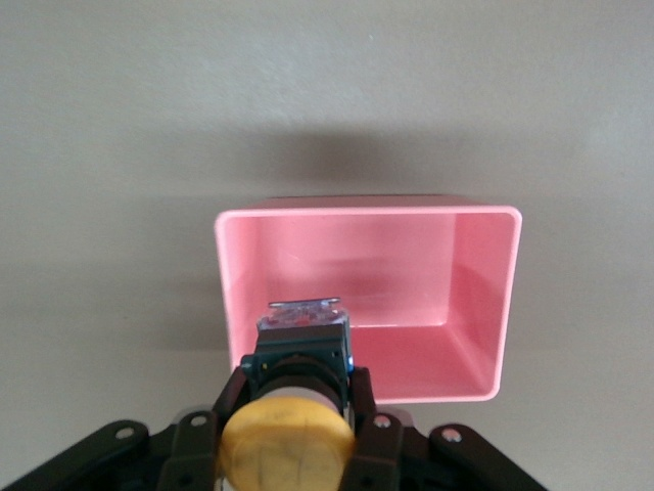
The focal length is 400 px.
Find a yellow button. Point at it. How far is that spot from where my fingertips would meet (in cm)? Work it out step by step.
Where the fingertips would meet: at (303, 391), depth ≈ 16.4 cm
Yellow button: at (286, 444), depth ≈ 10.5 cm
Forward = object depth − fingertip depth = 10.5 − 16.4 = -5.9 cm
Right of the fingertips ≈ -0.1 cm
Down from the fingertips ≈ -0.7 cm
Straight-line distance = √(forward² + right² + down²) = √((-5.9)² + (-0.1)² + (-0.7)²) = 5.9 cm
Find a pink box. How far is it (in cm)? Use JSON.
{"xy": [479, 306], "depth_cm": 23.5}
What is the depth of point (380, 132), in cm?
24.4
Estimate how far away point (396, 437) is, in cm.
11.0
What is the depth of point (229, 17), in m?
0.224
